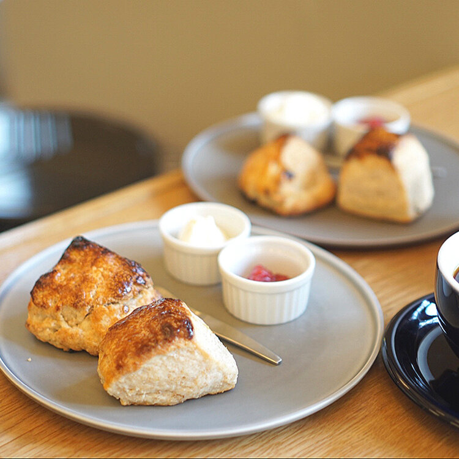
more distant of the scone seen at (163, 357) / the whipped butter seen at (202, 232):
the whipped butter
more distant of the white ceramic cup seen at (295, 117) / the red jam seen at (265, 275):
the white ceramic cup
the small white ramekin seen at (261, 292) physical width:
6.0 cm
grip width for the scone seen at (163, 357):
7.7 cm
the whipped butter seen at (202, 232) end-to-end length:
3.5 cm
